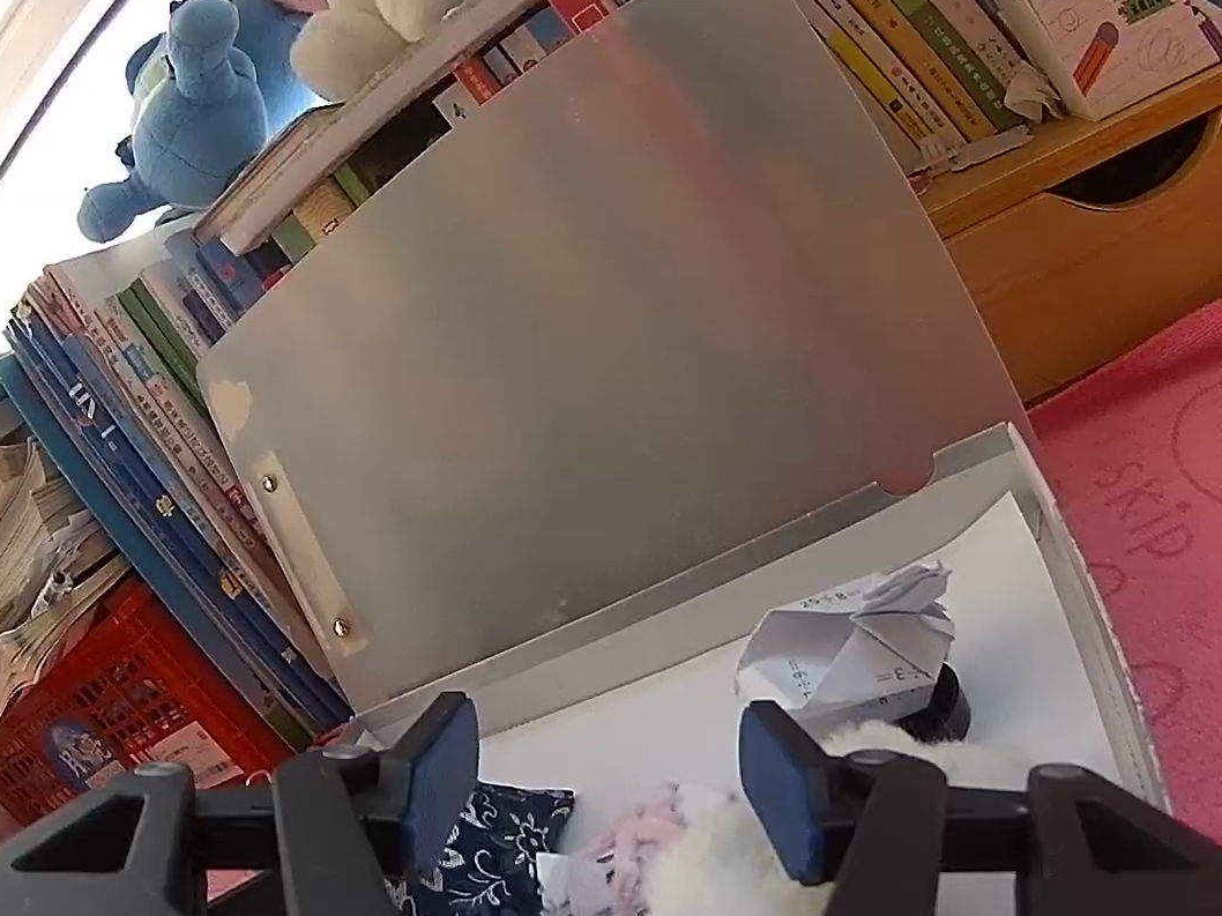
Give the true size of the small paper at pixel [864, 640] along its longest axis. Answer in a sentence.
At its longest, the small paper at pixel [864, 640] measures roughly 5.4 cm.

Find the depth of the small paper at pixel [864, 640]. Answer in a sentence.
From the lens, the small paper at pixel [864, 640] is about 19.4 cm away.

